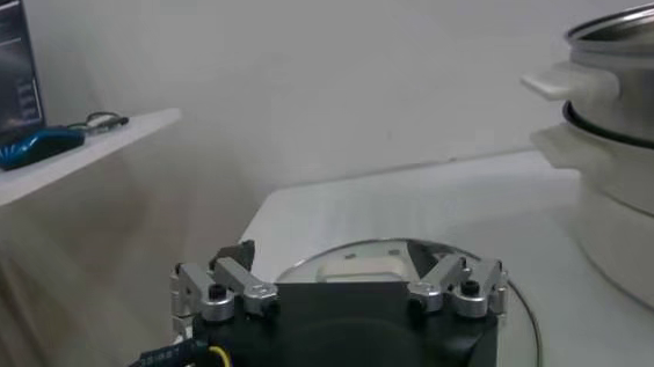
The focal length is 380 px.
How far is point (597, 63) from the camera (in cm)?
28.6
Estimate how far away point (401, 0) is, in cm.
61.8
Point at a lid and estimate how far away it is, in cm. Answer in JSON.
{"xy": [369, 264], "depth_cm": 34.1}
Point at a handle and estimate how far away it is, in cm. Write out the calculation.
Pixel: (572, 82)
Opposite edges: (521, 79), (618, 83)
Apparent span = √((618 − 521)² + (83 − 79)²) = 97 px
True span ≈ 7.6 cm
Depth = focal length × true span ÷ apparent span = 380 × 7.6 ÷ 97 = 29.8 cm
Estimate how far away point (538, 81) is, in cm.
31.8
